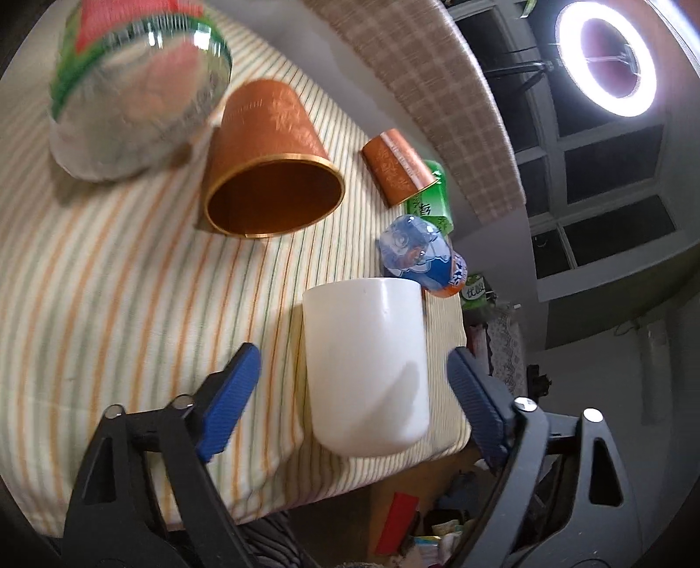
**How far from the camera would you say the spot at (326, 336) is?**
13.7 centimetres

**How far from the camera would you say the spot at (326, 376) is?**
13.3 centimetres

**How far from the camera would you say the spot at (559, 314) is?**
104.4 centimetres

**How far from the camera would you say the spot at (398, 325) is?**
13.6 centimetres

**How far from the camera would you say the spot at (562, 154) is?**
108.2 centimetres

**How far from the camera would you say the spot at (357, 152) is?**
30.4 centimetres

